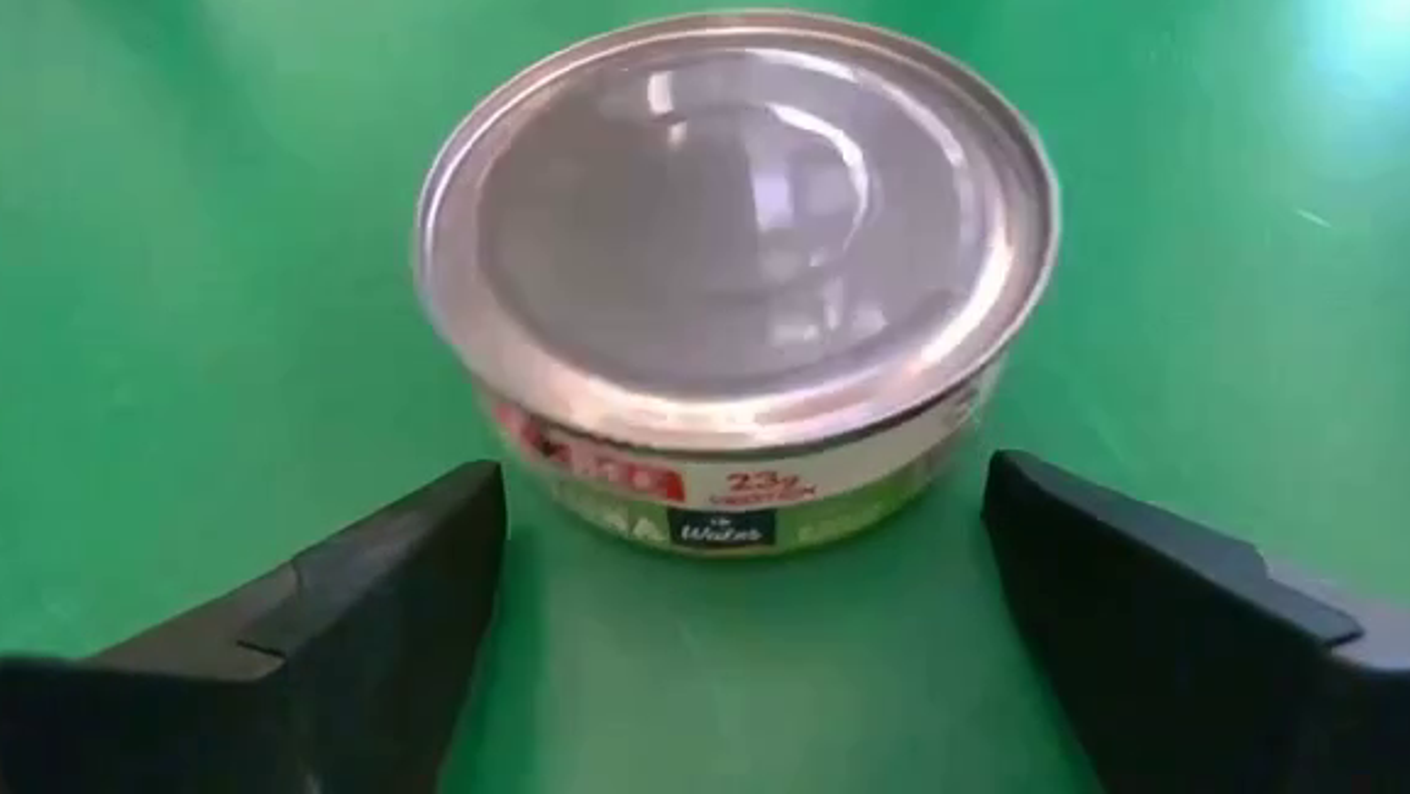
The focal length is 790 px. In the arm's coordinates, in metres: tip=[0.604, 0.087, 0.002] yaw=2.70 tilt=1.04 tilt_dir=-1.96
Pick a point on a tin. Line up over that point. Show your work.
Tin: at (736, 257)
Going straight down, the gripper lands at: (760, 488)
Offset right in the image ≈ -0.002 m
Offset up in the image ≈ 0.018 m
Image right, in the arm's axes = (cos(yaw), sin(yaw)) = (cos(2.70), sin(2.70)) = (-0.904, 0.427)
Image up, in the arm's axes = (-sin(yaw), cos(yaw)) = (-0.427, -0.904)
Move = offset right * image right + offset up * image up = -0.002 * (-0.904, 0.427) + 0.018 * (-0.427, -0.904) = (-0.006, -0.017) m
New position = tip + move = (0.604, 0.087) + (-0.006, -0.017) = (0.598, 0.070) m
Length of the move = sqrt((-0.006)^2 + (-0.017)^2) = 0.018 m
Lined up already (within 0.02 m)? 0.018 < 0.02, so yes
